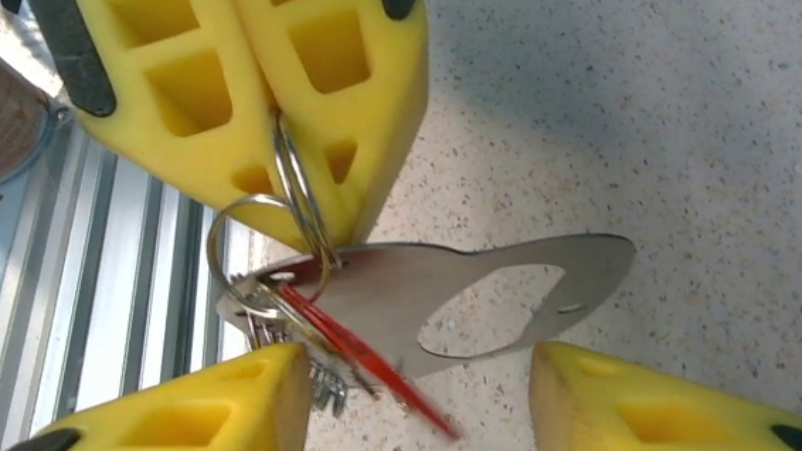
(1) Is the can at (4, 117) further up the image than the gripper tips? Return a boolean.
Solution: true
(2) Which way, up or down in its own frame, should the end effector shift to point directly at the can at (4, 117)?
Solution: down
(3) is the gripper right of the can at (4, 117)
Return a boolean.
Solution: true
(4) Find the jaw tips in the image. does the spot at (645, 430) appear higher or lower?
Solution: lower
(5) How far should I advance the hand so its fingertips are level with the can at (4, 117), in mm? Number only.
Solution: 197
